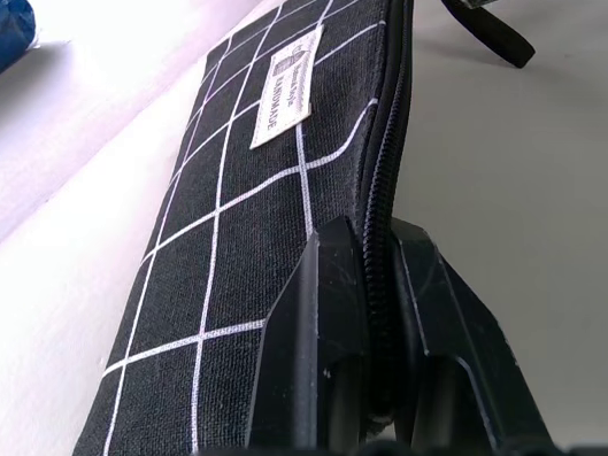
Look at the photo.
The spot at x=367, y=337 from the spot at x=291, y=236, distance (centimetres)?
5.4 cm
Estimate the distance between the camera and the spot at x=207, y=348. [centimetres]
11.5 cm
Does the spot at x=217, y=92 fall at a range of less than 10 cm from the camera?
no
